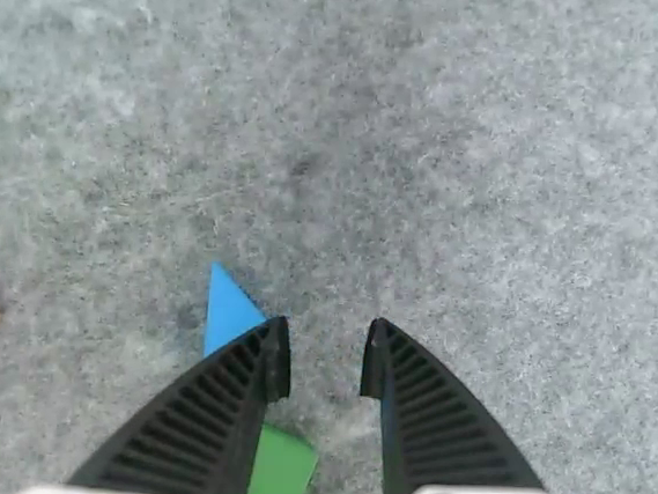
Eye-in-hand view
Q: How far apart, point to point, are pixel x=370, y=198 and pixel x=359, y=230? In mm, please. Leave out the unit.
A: 12
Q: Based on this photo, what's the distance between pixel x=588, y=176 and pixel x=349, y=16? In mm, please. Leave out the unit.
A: 100
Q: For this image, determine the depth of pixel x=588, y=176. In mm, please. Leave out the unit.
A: 187
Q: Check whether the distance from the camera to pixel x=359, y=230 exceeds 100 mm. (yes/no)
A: Yes.
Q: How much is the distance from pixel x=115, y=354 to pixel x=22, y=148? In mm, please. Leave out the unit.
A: 72
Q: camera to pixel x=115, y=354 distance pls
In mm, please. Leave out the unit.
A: 167
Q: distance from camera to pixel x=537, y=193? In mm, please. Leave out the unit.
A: 185
